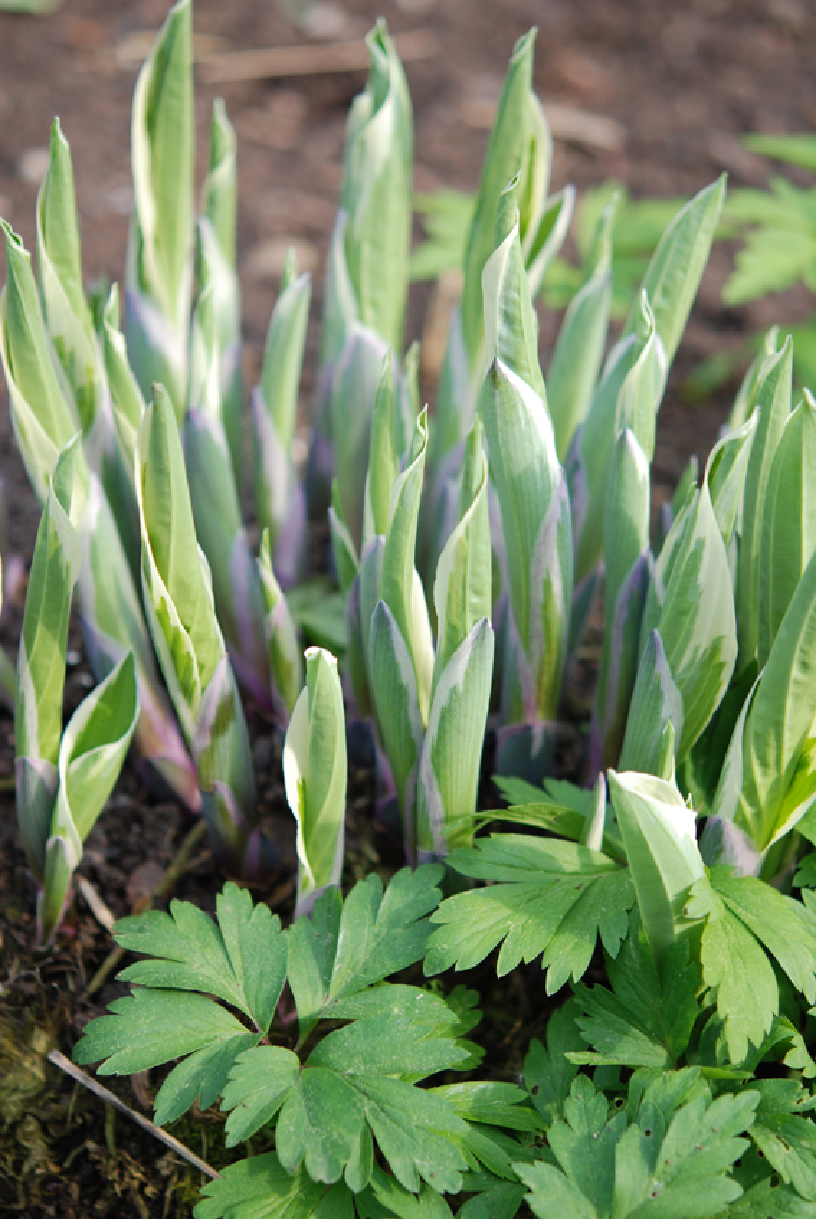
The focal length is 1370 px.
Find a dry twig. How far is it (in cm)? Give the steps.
Pixel: (128, 1111)
Edge pixels: (49, 1054), (219, 1176)
Span in the image = sqrt((219 - 49)^2 + (1176 - 1054)^2) = 209 px
Physical span: about 5.3 cm
Distance = focal length * physical span / span in the image = 1370 * 5.3 / 209 = 34.7 cm
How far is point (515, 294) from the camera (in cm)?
31.5
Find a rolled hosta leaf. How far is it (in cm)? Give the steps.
Pixel: (193, 645)
Edge pixels: (159, 386), (245, 874)
Span in the image = sqrt((245 - 159)^2 + (874 - 386)^2) = 496 px
Physical span: about 12.5 cm
Distance = focal length * physical span / span in the image = 1370 * 12.5 / 496 = 34.5 cm
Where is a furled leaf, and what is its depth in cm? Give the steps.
Pixel: (531, 543)
Edge pixels: (502, 364), (543, 718)
Span in the image = sqrt((543 - 502)^2 + (718 - 364)^2) = 356 px
Physical span: about 8.9 cm
Distance = focal length * physical span / span in the image = 1370 * 8.9 / 356 = 34.2 cm
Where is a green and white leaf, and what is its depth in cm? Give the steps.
Pixel: (318, 775)
Edge pixels: (301, 910), (318, 648)
Span in the image = sqrt((318 - 301)^2 + (910 - 648)^2) = 263 px
Physical span: about 6.3 cm
Distance = focal length * physical span / span in the image = 1370 * 6.3 / 263 = 32.8 cm
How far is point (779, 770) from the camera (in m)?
0.323
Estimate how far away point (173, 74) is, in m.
0.384
